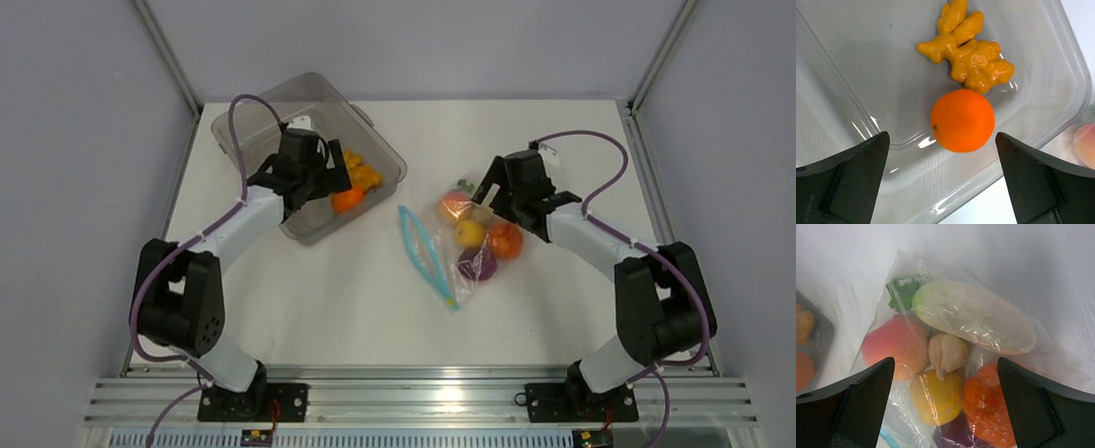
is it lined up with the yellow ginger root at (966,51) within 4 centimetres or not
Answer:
Yes.
